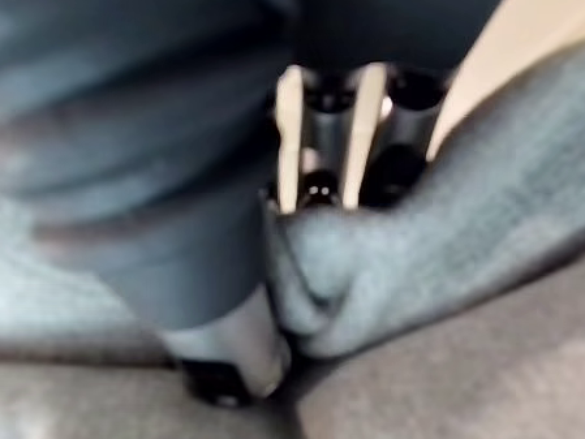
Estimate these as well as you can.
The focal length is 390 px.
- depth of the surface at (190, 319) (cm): 6.9
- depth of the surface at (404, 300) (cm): 9.3
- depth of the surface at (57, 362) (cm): 8.1
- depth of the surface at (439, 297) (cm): 9.3
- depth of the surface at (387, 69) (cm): 9.6
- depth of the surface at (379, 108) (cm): 10.9
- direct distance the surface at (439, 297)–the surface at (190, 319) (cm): 5.9
